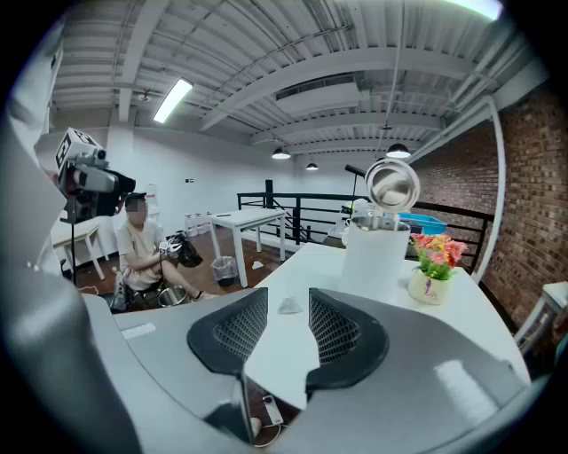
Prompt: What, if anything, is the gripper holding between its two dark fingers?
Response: The gripper does not appear to be holding anything, as there is an open gap between its two fingers.

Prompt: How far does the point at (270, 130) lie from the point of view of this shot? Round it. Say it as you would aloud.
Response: Three hundred seventy-four centimetres.

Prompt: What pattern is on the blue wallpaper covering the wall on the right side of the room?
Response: The wall on the right is not covered in blue wallpaper; it is made of reddish-brown brick.

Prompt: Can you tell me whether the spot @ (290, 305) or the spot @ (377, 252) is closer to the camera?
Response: The spot @ (377, 252).

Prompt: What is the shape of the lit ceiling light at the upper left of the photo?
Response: The lit ceiling light at the upper left is a long, narrow rectangle.

